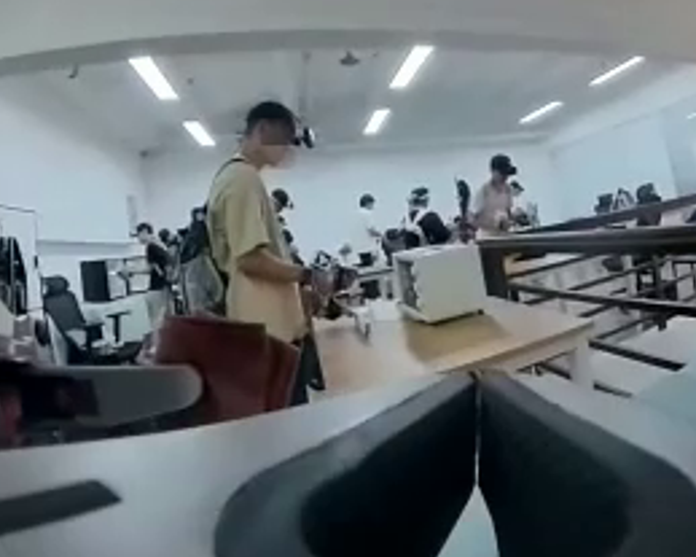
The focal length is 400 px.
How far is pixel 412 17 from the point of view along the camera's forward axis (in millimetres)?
1826

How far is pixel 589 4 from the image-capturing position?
1.92m

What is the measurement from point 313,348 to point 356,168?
4.41m

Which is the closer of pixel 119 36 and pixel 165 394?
pixel 165 394

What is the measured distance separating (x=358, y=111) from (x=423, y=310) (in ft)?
15.37

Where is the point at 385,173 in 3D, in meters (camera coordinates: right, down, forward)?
(0.492, -1.463, 5.635)

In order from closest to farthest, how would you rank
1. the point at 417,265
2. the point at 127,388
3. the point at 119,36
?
the point at 127,388 → the point at 417,265 → the point at 119,36

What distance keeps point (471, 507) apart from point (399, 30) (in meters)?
2.06

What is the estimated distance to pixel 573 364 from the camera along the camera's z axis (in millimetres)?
1146

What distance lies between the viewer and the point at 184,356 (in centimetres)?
27.1

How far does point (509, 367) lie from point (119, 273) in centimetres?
493.9

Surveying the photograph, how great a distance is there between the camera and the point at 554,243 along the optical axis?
4.612 ft

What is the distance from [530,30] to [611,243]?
1604 millimetres

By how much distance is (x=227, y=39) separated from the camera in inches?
71.49

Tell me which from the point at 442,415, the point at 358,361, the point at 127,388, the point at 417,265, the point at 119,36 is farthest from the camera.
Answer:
the point at 119,36

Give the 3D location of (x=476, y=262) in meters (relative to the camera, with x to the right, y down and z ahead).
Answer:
(0.488, -0.051, 1.520)

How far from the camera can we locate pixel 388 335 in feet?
5.04

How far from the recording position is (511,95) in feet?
15.24

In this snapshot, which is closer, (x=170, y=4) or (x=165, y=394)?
(x=165, y=394)

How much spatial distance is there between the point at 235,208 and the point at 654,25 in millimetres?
3080

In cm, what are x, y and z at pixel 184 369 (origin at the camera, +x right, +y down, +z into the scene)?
(-10.2, 5.8, 26.4)

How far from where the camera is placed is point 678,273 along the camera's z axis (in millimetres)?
2744
